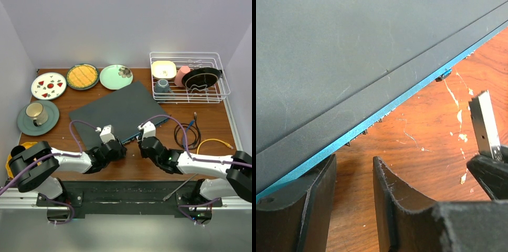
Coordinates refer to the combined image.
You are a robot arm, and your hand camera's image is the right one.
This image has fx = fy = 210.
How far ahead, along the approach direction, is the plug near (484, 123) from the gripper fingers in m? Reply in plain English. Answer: That'd be 0.006 m.
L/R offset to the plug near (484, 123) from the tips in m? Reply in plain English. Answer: Best guess: 0.084 m to the right.
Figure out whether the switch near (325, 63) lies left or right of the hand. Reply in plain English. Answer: Going by the photo, left.
